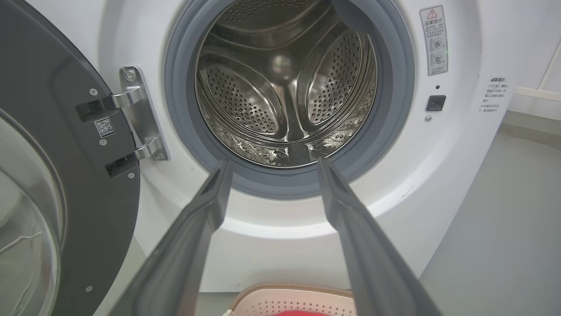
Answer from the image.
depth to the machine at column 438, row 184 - 13.7 inches
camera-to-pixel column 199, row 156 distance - 13.7 inches
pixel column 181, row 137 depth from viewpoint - 12.9 inches
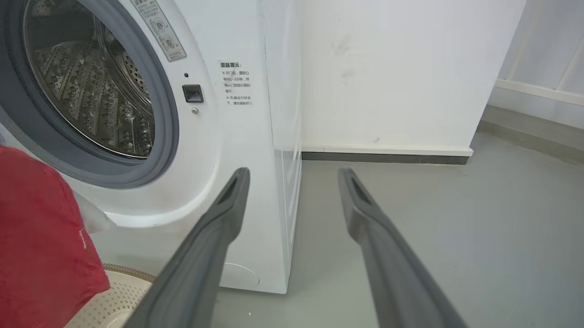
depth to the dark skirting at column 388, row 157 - 38.2 inches
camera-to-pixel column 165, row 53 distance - 10.3 inches
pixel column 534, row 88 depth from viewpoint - 42.5 inches
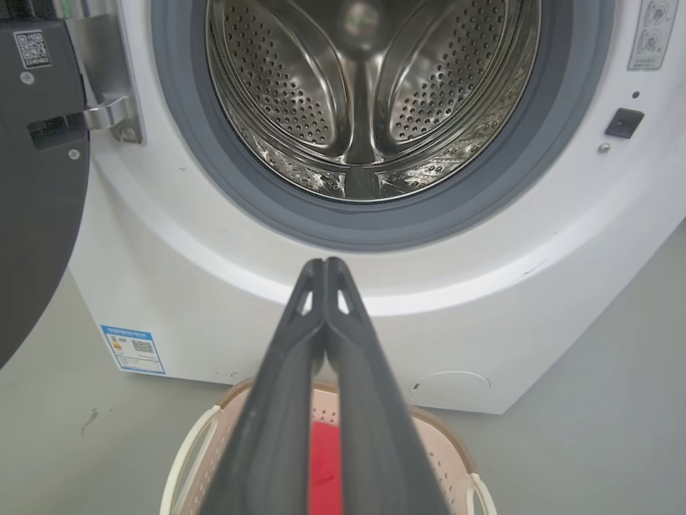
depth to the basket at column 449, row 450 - 16.2 inches
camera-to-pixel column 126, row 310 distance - 17.2 inches
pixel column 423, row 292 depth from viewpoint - 16.3 inches
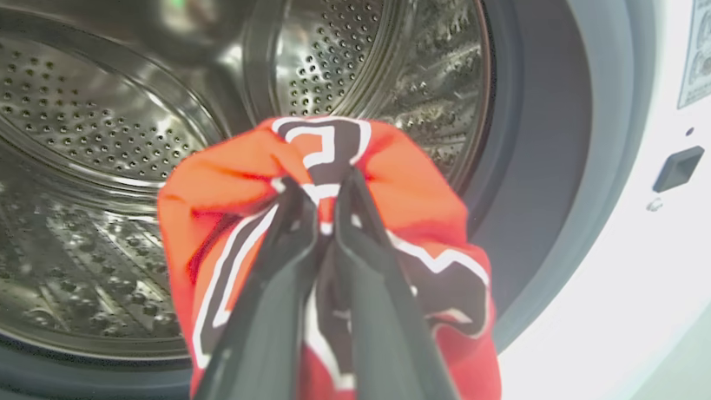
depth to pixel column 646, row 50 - 5.7 inches
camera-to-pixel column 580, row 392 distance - 12.1 inches
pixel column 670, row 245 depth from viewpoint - 9.6 inches
